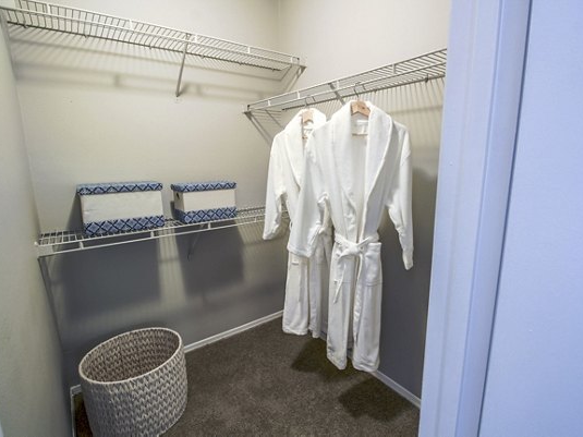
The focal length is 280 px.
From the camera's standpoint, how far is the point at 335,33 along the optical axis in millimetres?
1554

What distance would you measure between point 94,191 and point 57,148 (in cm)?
35

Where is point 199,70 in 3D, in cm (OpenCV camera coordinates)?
(-54, -87, 170)

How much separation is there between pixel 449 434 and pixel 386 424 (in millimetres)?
992

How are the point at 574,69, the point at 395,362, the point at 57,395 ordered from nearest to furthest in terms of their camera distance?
the point at 574,69 < the point at 57,395 < the point at 395,362

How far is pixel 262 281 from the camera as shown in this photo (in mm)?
2134

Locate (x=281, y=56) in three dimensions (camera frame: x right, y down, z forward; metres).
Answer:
(-0.06, -1.04, 1.82)

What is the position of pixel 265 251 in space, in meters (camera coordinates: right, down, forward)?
(-0.19, 0.24, 2.13)

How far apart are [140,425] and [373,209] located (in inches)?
53.7

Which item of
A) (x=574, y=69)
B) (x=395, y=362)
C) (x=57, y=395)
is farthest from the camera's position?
(x=395, y=362)

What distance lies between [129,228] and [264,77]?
129cm

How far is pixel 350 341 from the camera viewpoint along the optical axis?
143cm

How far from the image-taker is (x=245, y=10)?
179cm

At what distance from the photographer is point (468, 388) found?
48 cm

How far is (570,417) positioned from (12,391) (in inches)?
38.3

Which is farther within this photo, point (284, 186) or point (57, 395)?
point (284, 186)

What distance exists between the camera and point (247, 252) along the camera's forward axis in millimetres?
2040

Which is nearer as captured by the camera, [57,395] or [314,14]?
[57,395]

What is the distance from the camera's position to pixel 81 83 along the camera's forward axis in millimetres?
1409

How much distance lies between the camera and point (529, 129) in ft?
1.33

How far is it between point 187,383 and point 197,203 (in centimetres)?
98

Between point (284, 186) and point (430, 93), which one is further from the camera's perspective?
point (284, 186)

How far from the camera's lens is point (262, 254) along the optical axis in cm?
211
